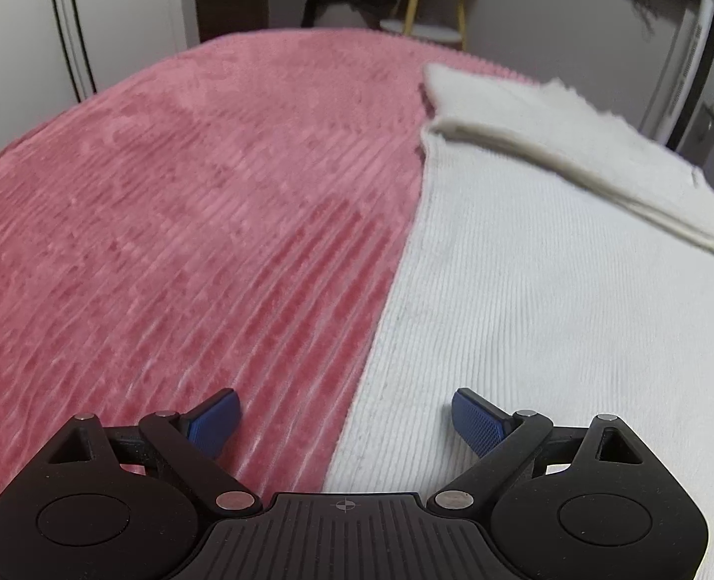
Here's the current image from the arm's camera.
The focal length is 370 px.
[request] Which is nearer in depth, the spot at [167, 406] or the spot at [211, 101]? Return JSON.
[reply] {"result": "spot at [167, 406]"}
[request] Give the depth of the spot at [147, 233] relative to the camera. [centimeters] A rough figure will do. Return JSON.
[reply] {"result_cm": 23}
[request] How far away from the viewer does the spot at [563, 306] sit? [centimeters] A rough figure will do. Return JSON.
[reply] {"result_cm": 20}
